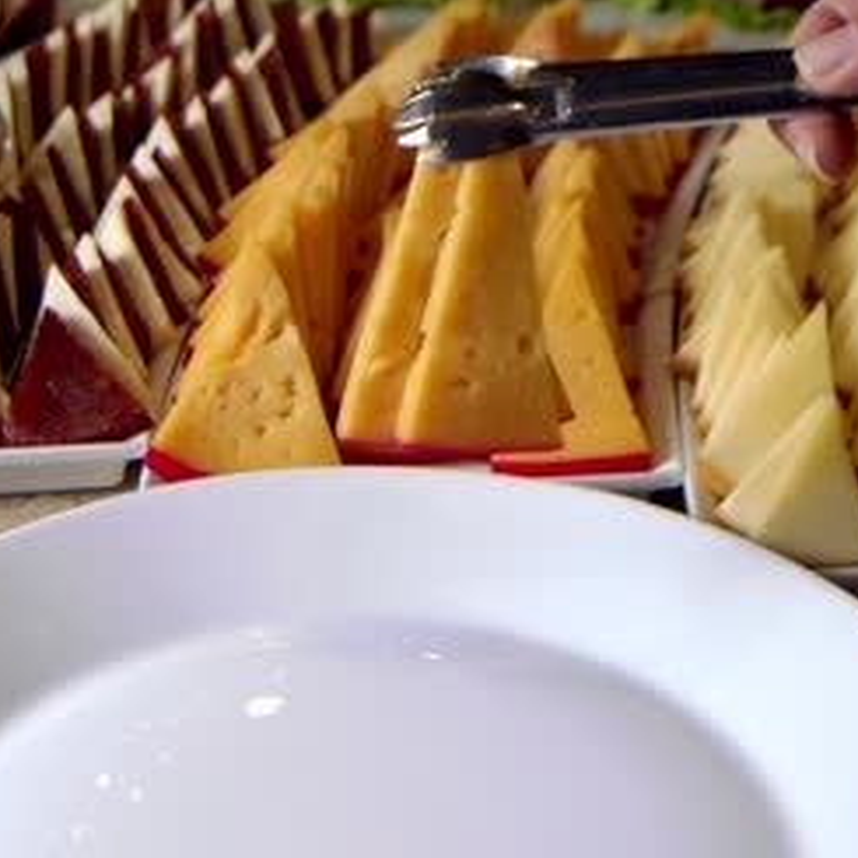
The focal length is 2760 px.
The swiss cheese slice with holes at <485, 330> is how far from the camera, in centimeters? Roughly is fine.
Approx. 81 centimeters
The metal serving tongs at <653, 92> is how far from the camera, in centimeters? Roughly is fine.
Approx. 70 centimeters
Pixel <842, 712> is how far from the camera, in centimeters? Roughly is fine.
Approx. 68 centimeters
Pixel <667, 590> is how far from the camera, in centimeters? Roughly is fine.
Approx. 72 centimeters
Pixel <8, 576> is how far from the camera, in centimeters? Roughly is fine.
Approx. 73 centimeters
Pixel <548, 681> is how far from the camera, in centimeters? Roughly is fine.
Approx. 71 centimeters
